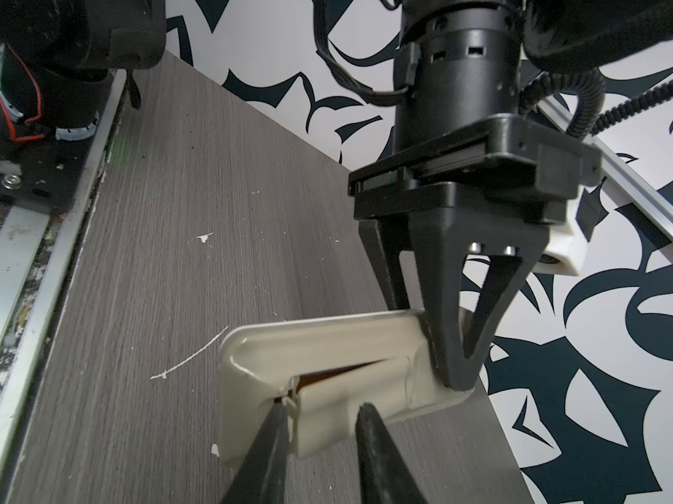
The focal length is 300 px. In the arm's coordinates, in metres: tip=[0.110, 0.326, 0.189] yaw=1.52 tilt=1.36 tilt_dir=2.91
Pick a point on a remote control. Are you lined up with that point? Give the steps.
Remote control: pixel (333, 346)
Going straight down, the gripper lands at: (321, 417)
Error right in the image ≈ -0.002 m
Error up in the image ≈ 0.018 m
Image right, in the arm's axes = (cos(yaw), sin(yaw)) = (cos(1.52), sin(1.52)) = (0.051, 0.999)
Image up, in the arm's axes = (-sin(yaw), cos(yaw)) = (-0.999, 0.051)
Move = error right × image right + error up × image up = -0.002 × (0.051, 0.999) + 0.018 × (-0.999, 0.051) = (-0.018, -0.001) m
Target = tip + move = (0.110, 0.326) + (-0.018, -0.001) = (0.092, 0.325) m
Length of the move = √((-0.018)² + (-0.001)²) = 0.018 m
Lined up (within 0.02 m)? 0.018 < 0.02, so yes
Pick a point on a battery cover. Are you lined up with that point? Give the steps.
Battery cover: pixel (347, 388)
Going straight down, the gripper lands at: (321, 417)
Error right in the image ≈ 0.008 m
Error up in the image ≈ 0.008 m
Image right, in the arm's axes = (cos(yaw), sin(yaw)) = (cos(1.52), sin(1.52)) = (0.051, 0.999)
Image up, in the arm's axes = (-sin(yaw), cos(yaw)) = (-0.999, 0.051)
Move = error right × image right + error up × image up = 0.008 × (0.051, 0.999) + 0.008 × (-0.999, 0.051) = (-0.008, 0.008) m
Target = tip + move = (0.110, 0.326) + (-0.008, 0.008) = (0.102, 0.334) m
Length of the move = √((-0.008)² + 0.008²) = 0.011 m
Lined up (within 0.02 m)? 0.011 < 0.02, so yes
